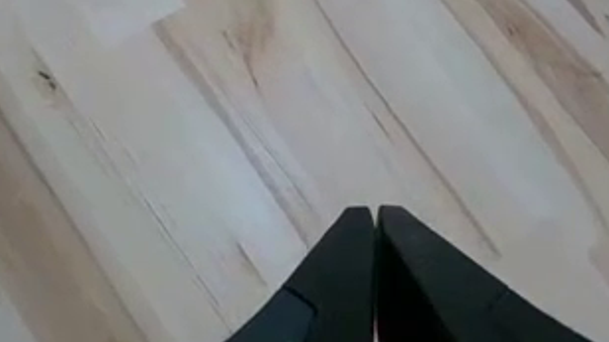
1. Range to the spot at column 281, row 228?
Roughly 28.6 cm
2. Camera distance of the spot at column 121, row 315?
Roughly 26.5 cm
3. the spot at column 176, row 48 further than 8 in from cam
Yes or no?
Yes
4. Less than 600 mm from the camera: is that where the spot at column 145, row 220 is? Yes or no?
Yes
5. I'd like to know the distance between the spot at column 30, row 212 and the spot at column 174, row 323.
Roughly 7.6 cm
